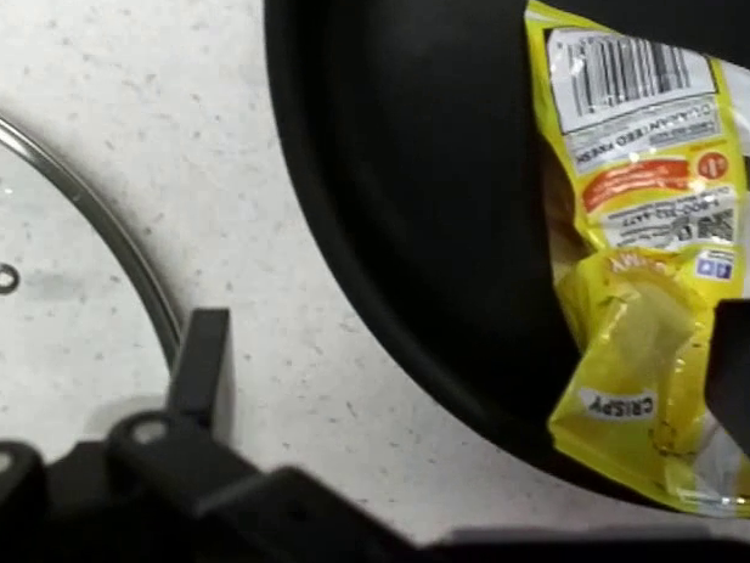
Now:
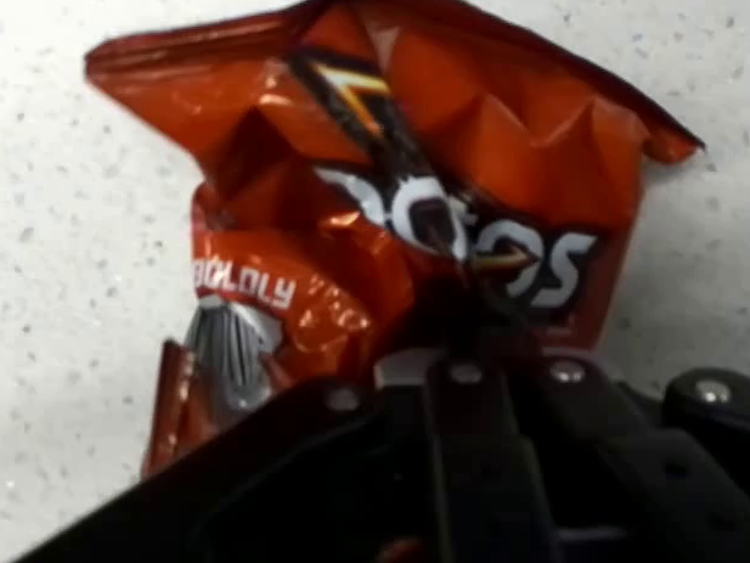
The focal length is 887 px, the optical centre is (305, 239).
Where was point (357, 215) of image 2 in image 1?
out of view
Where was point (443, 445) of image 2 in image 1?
on the gripper
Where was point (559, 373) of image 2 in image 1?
on the gripper
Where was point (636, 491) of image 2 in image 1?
on the gripper
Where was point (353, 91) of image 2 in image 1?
out of view
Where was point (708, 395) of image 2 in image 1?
on the gripper
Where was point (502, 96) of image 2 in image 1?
out of view
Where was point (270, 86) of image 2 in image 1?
out of view
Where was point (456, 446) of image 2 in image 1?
on the gripper
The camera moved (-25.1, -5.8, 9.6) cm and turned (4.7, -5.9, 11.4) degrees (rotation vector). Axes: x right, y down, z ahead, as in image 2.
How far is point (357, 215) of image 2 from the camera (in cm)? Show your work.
Match in image 1: out of view, so can't triangulate
Depth by eye ≈ 15.7 cm
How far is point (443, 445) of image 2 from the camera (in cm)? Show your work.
Match in image 1: it moves with the camera, so can't triangulate
Depth by eye ≈ 10.2 cm
